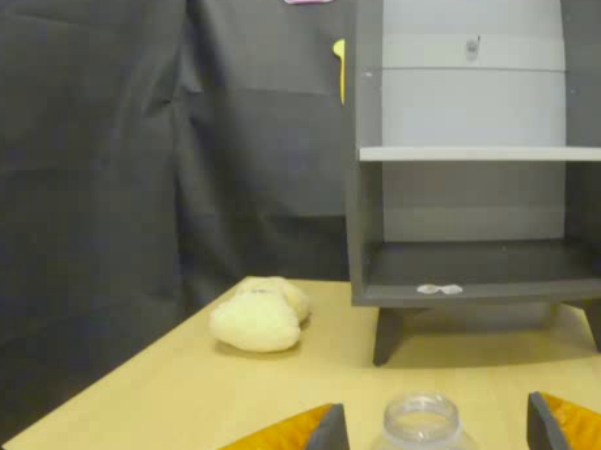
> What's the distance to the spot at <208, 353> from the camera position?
66.5 centimeters.
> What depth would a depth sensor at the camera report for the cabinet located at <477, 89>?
It's 71.2 centimeters away.
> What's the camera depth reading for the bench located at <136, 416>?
Around 47.8 centimeters.
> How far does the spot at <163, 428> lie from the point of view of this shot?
Around 45.8 centimeters.
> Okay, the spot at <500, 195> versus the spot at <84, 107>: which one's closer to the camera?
The closer one is the spot at <500, 195>.
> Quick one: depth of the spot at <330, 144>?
The camera is 116.6 centimeters from the spot at <330, 144>.
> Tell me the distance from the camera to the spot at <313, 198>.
The depth is 118.8 centimeters.
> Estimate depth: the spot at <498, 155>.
Its depth is about 46.6 centimeters.
